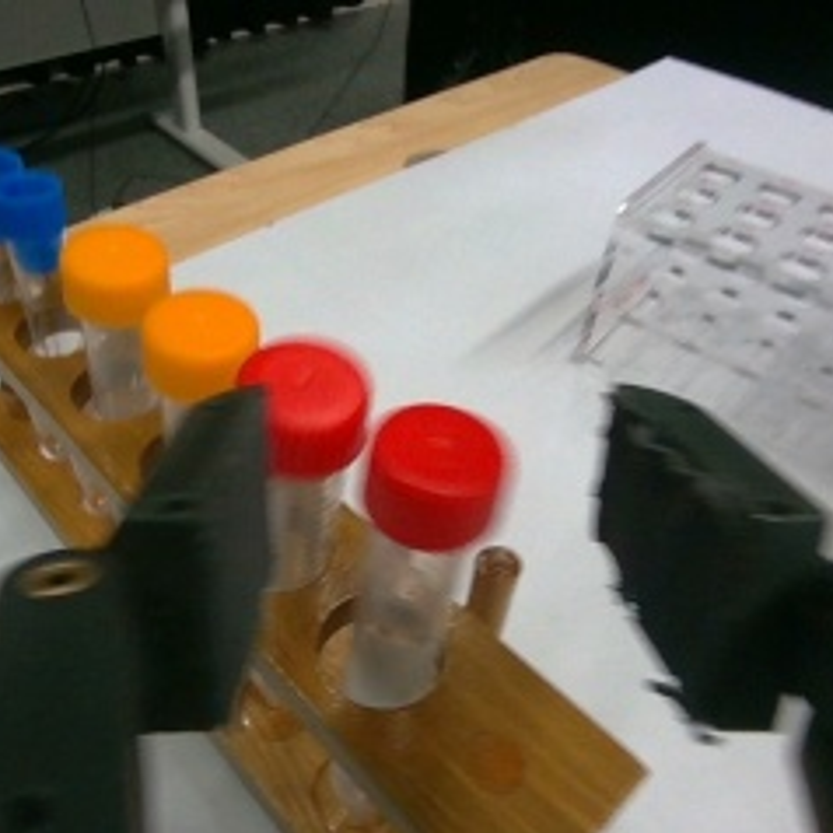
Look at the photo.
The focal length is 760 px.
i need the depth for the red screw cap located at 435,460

103 millimetres

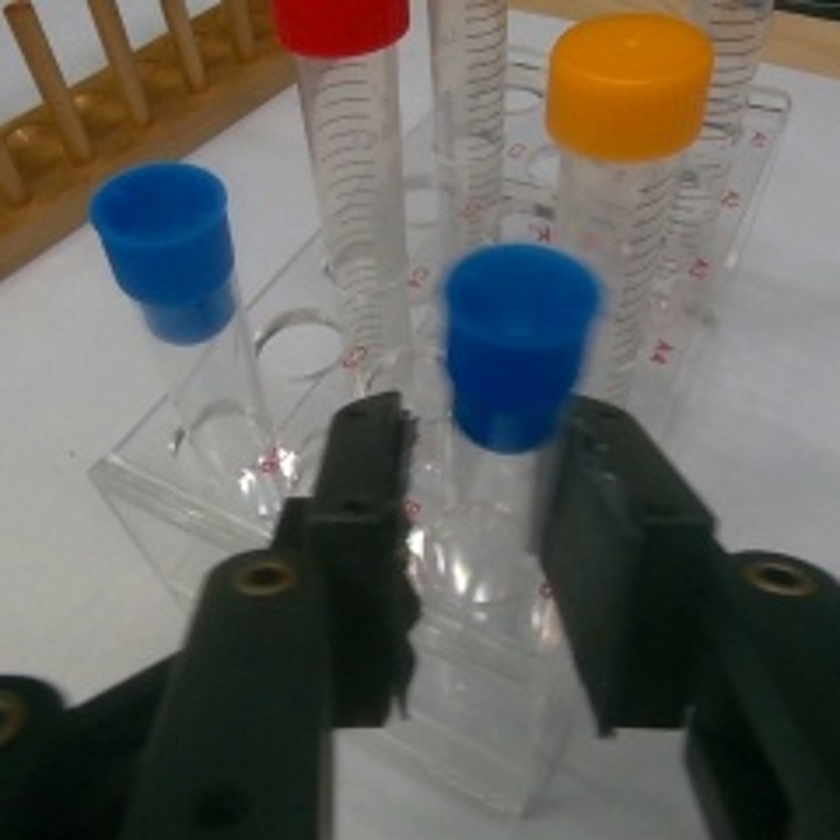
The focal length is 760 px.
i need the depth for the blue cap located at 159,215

92 millimetres

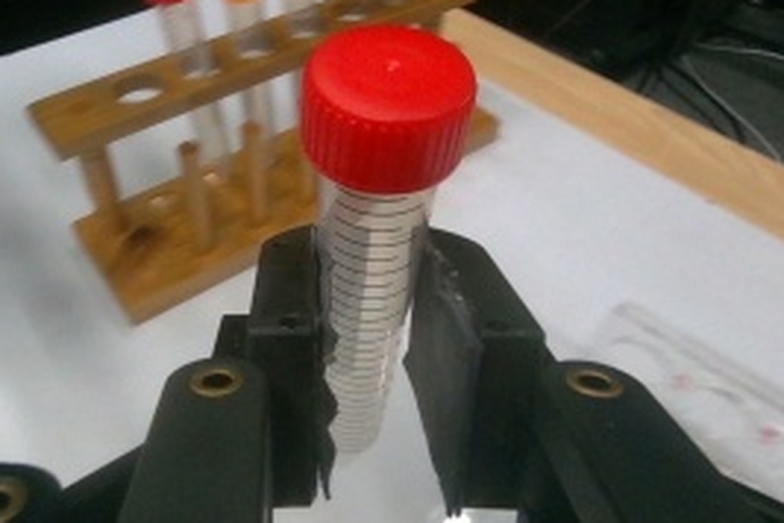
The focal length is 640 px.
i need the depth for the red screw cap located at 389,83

61 millimetres

